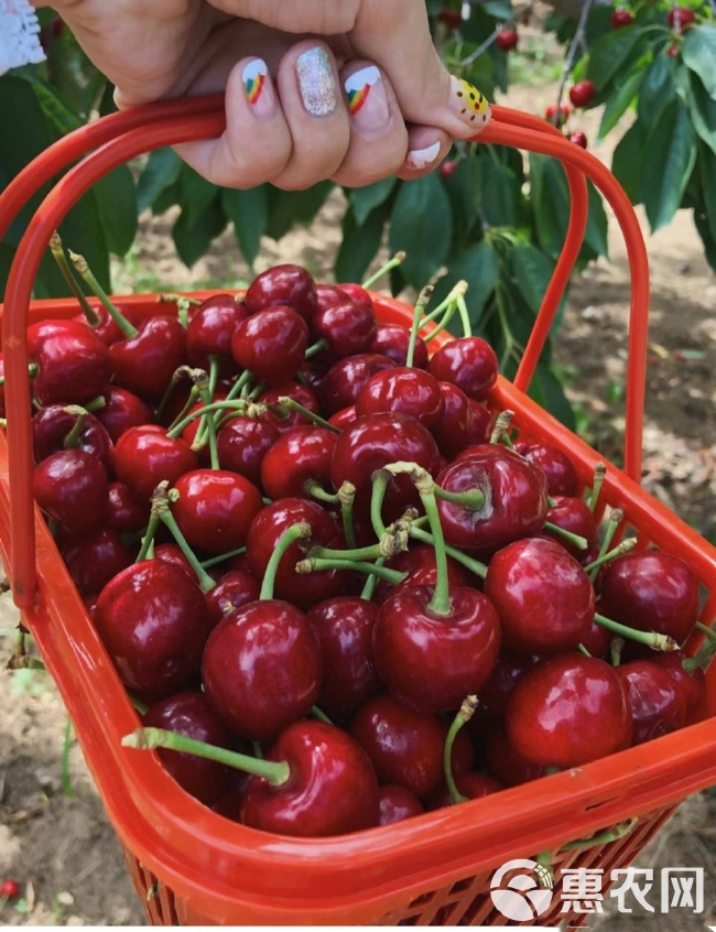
farther target (the spot at pixel [635, 578], the cherry stem seen at [208, 752]) = spot at pixel [635, 578]
depth reading for the cherry seen at [315, 786] (cm) = 26.8
distance from camera to the red cherry seen at [568, 712] (cm) = 28.9
